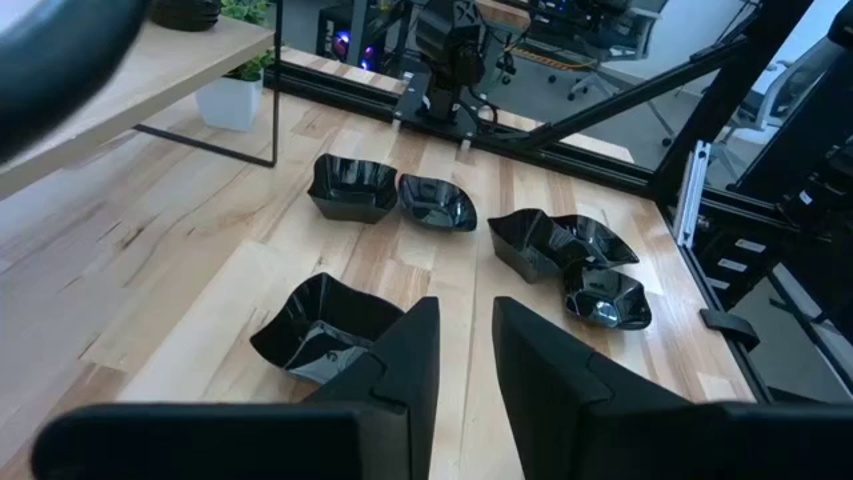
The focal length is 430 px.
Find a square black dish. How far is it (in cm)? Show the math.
Position in the image: (353, 192)
Opposite edges: (312, 183), (396, 198)
Size in pixels = √((396 − 312)² + (198 − 183)²) = 85 px
Real size ≈ 9.0 cm
Distance from the camera = focal length × real size / size in pixels = 430 × 9.0 / 85 = 45.5 cm
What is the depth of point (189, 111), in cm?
54.6
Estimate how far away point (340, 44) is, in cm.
245.9
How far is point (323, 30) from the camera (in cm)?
248.7
